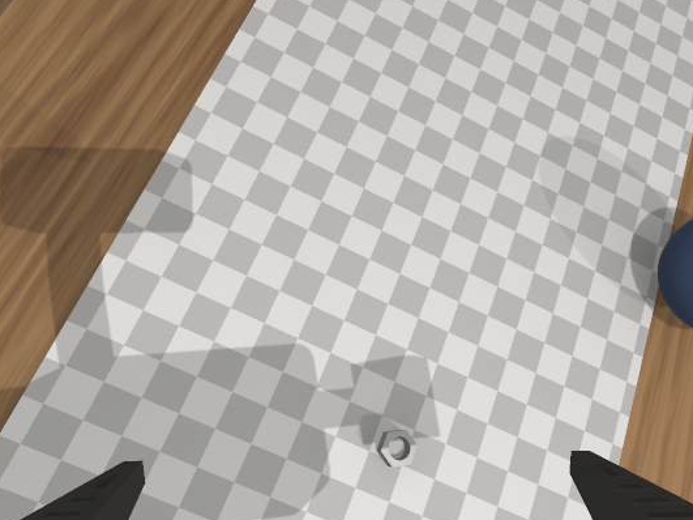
From the camera, how far is the nut at [407, 452]? (Unit: metres) Number only.

0.225

Straight-line distance, the nut at [407, 452] to point [122, 180]? (Unit: metres) Number only.

0.154

Measure the straight-line distance from point [136, 56] to point [330, 72]. (Unit: metres) Number only.

0.083

Measure point [645, 111] to point [621, 88], straight line. (Unit: metres) Number only.

0.017

How far back from the lens is point [330, 72]? (Unit: metres) Number only.

0.268

